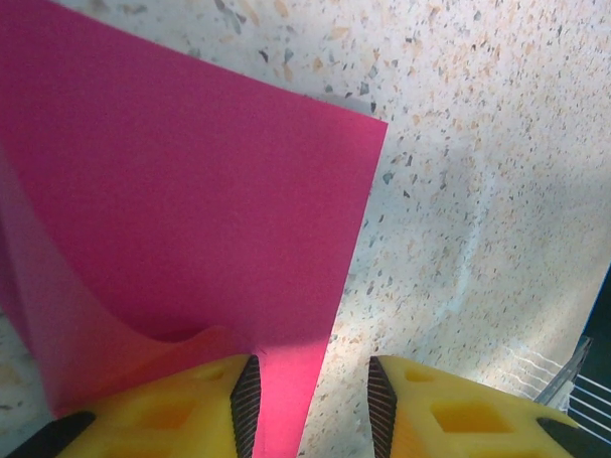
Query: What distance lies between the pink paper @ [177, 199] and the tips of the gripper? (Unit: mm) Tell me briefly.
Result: 53 millimeters away.
